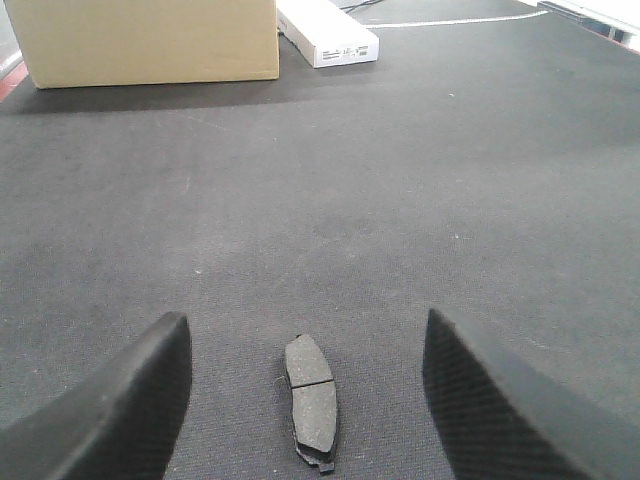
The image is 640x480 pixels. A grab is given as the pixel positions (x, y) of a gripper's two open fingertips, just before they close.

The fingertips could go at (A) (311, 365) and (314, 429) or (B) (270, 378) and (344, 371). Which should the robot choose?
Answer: B

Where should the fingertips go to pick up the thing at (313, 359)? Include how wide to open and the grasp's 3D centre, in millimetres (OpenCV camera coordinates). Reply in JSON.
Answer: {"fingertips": [[277, 400], [348, 390]], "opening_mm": 55, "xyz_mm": [3, 135, 378]}

